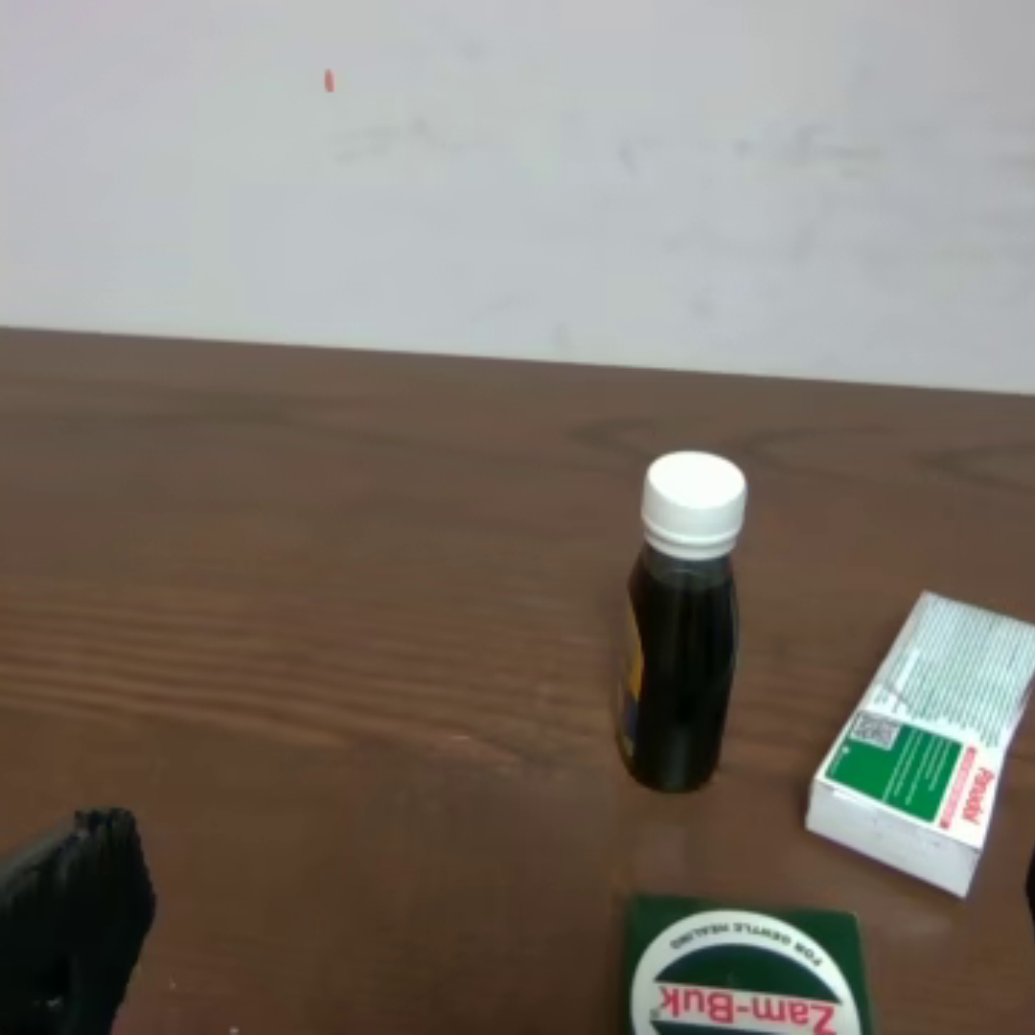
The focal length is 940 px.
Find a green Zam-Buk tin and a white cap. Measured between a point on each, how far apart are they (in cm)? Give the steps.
Green Zam-Buk tin: at (743, 976), depth ≈ 23.3 cm
White cap: at (694, 507), depth ≈ 26.2 cm
Difference across the image ≈ 11.8 cm
Depth difference = 26.2 - 23.3 = 2.9 cm
Straight-line distance = √(difference across the image² + depth difference²) = √(11.8² + 2.9²) = 12.2 cm
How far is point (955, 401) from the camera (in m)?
0.587
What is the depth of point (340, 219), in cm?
58.2
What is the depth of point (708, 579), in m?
0.276
